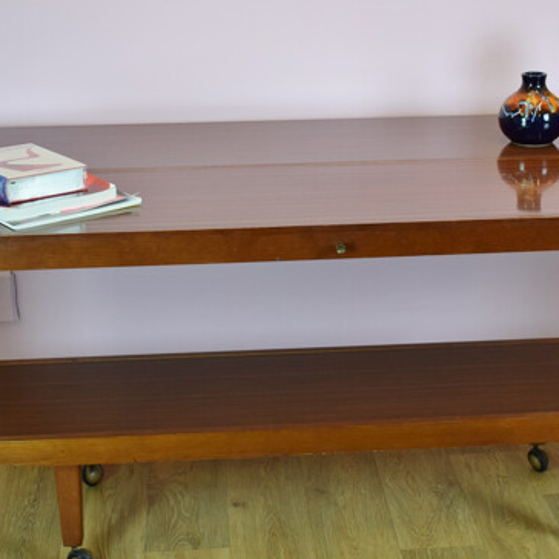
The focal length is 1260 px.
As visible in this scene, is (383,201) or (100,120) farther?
(100,120)

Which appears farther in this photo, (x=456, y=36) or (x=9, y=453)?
(x=456, y=36)

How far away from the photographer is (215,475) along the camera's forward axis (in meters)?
2.63

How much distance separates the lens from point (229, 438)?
2203 millimetres

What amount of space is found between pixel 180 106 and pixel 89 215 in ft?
2.03

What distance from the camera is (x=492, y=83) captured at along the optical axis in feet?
8.62

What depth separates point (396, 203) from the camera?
209 centimetres

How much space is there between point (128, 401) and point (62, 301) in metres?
0.46

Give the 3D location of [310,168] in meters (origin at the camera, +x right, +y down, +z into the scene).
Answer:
(0.06, -0.20, 2.28)

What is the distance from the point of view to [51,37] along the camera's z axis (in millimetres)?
2535

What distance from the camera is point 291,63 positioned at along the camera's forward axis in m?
2.58

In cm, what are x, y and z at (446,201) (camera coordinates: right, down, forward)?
(28, -13, 209)

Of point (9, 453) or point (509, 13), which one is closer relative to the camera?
point (9, 453)

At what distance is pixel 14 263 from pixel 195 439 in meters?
0.46

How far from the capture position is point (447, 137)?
245cm

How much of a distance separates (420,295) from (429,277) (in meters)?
0.05

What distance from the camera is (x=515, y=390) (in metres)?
2.33

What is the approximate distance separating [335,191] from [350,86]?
521 mm

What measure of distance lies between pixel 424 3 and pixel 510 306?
69cm

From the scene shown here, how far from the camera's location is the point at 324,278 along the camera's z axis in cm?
271

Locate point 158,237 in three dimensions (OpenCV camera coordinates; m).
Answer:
(-0.19, -0.07, 1.98)
